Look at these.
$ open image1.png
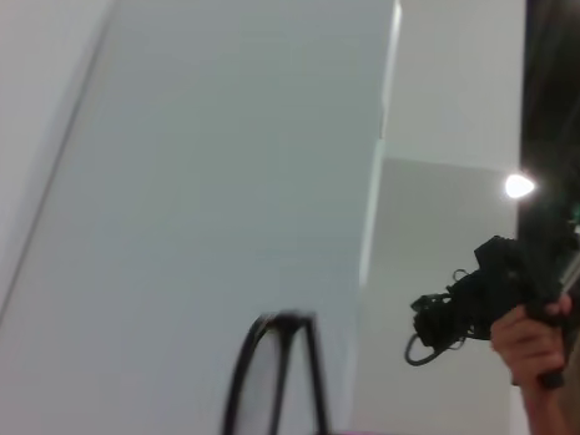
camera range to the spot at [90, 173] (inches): 35.9
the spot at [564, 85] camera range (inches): 159.9
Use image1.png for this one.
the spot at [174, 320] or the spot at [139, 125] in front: spot at [174, 320]
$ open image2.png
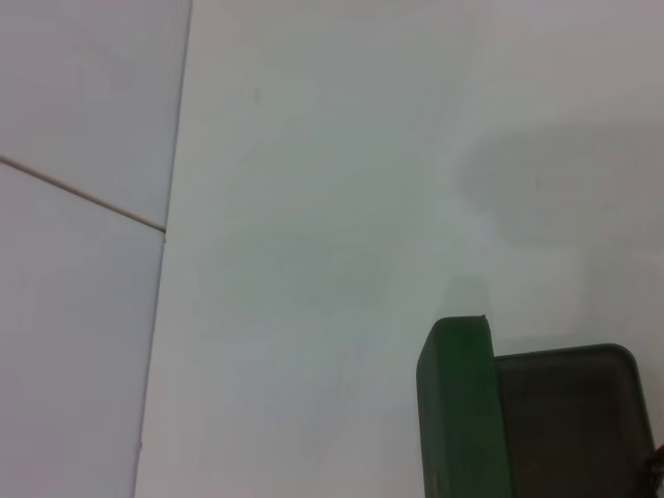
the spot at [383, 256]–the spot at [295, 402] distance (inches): 3.7
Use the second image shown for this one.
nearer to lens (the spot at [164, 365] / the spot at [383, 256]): spot at [383, 256]
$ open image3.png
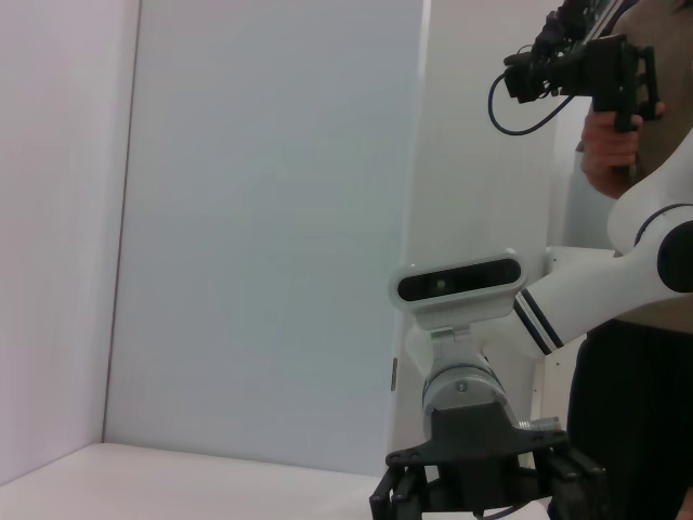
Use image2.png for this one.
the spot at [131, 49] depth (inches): 17.6
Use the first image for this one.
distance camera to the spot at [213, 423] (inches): 30.4
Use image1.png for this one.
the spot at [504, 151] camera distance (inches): 72.6
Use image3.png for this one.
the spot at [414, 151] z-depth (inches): 33.7
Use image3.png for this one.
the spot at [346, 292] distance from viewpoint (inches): 34.6
